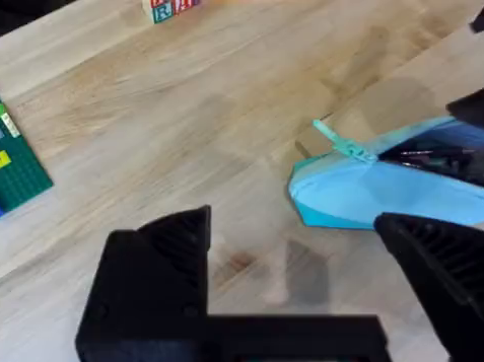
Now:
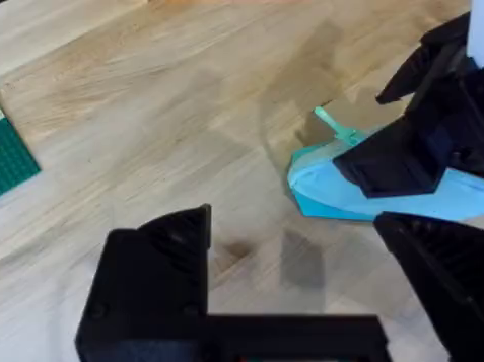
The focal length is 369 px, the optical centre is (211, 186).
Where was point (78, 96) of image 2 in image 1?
[88, 114]
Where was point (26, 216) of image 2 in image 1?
[39, 228]
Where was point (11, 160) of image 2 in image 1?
[25, 175]
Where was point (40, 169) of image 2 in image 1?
[52, 184]
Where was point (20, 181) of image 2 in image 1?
[34, 194]
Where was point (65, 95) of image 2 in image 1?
[76, 113]
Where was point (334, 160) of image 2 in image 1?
moved
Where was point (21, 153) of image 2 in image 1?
[35, 168]
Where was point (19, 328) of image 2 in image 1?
[32, 335]
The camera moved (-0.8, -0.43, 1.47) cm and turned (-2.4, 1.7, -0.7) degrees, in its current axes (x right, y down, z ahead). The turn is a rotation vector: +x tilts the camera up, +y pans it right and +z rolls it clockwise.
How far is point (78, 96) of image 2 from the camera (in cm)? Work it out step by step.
Same point in image 1: (88, 114)
Lens distortion: small
Without the rotation = (88, 114) rotated by (2.4, -1.7, 0.7) degrees = (76, 95)
Shift in x = 76 − 78 = -2 px, too small to triangulate
Depth by eye ≈ 41.9 cm
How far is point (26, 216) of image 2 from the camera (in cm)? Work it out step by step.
Same point in image 1: (39, 228)
Lens distortion: small
Without the rotation = (39, 228) rotated by (2.4, -1.7, 0.7) degrees = (26, 211)
Shift in y = 211 − 216 = -5 px, too small to triangulate
Depth by eye ≈ 38.0 cm
